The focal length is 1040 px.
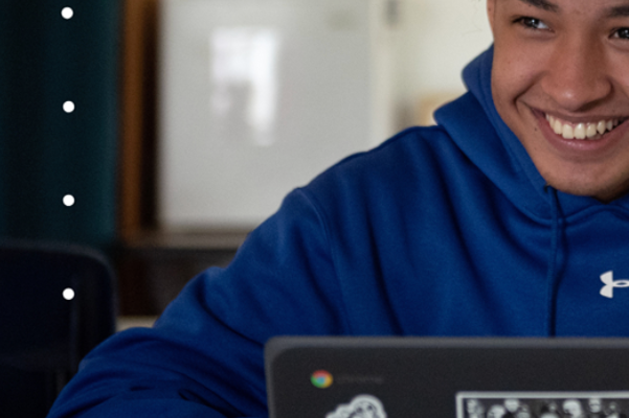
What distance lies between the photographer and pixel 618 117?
996 mm

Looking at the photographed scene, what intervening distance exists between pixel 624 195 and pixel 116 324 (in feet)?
2.28

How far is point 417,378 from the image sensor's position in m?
0.57

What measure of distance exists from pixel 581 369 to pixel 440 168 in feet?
2.12

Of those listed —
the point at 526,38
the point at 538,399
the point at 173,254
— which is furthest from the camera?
the point at 173,254

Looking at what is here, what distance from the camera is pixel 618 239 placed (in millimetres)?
1082

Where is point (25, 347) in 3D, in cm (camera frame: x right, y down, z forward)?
(-37, 18, 138)

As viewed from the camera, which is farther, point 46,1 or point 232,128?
point 232,128

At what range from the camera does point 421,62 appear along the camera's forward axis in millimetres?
3587

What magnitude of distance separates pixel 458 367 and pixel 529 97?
515 mm

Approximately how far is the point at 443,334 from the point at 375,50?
2096 millimetres

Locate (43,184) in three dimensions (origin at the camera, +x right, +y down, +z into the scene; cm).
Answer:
(-62, -6, 246)

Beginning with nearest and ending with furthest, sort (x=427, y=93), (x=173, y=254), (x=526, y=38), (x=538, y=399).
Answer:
1. (x=538, y=399)
2. (x=526, y=38)
3. (x=173, y=254)
4. (x=427, y=93)

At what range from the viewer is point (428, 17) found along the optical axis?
3573 millimetres

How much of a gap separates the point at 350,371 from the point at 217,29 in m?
2.67

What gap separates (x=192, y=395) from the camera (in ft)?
3.42

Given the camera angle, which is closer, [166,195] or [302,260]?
[302,260]

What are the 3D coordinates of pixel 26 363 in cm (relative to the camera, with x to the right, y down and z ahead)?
(-37, 20, 139)

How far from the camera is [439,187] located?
115cm

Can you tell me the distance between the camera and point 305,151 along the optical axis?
124 inches

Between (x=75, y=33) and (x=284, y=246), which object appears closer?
(x=284, y=246)

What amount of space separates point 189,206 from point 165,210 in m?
0.08

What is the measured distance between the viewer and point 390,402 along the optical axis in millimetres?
576
